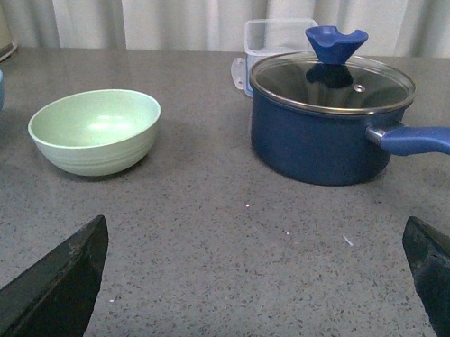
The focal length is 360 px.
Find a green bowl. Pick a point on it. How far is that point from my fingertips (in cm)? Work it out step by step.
Where the fingertips would meet: at (247, 225), depth ≈ 10.0 cm
Green bowl: at (94, 133), depth ≈ 44.0 cm
Ahead = object depth − fingertip depth = 44.0 − 10.0 = 34.0 cm
Right of the fingertips ≈ -16.2 cm
Down from the fingertips ≈ -3.6 cm
Total distance = √(ahead² + right² + down²) = √(34.0² + (-16.2)² + (-3.6)²) = 37.8 cm
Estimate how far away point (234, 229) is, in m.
0.319
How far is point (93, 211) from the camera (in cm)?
33.9
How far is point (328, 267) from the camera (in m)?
0.282
